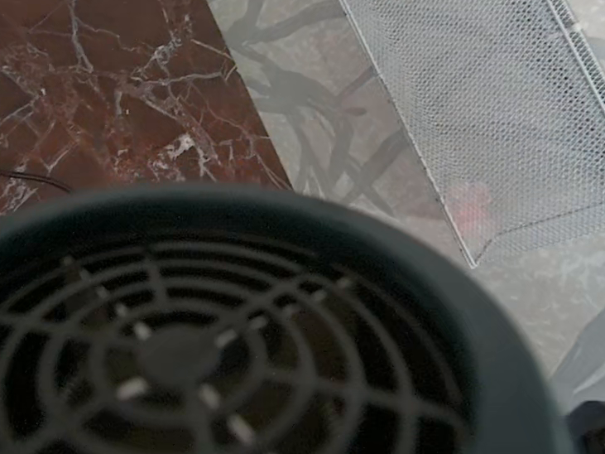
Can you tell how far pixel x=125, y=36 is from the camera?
Looks like 601 millimeters.
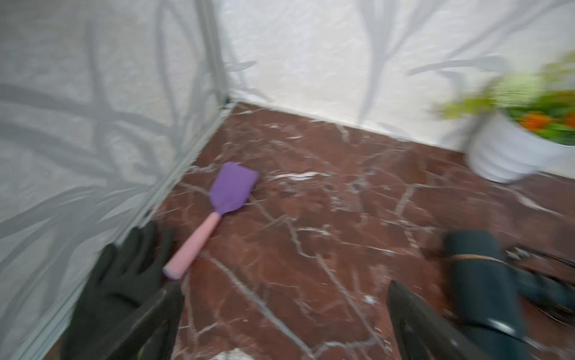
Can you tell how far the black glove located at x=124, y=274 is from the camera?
Looks like 266 millimeters.
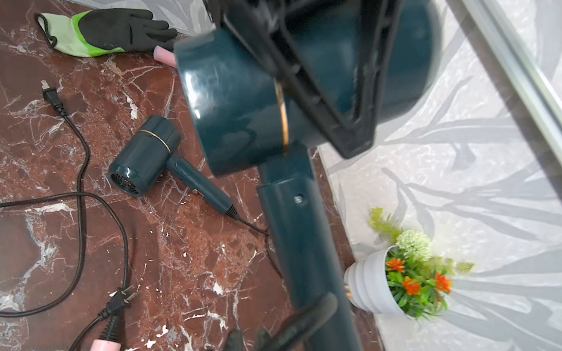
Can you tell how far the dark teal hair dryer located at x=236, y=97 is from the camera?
Looks like 108 millimeters.
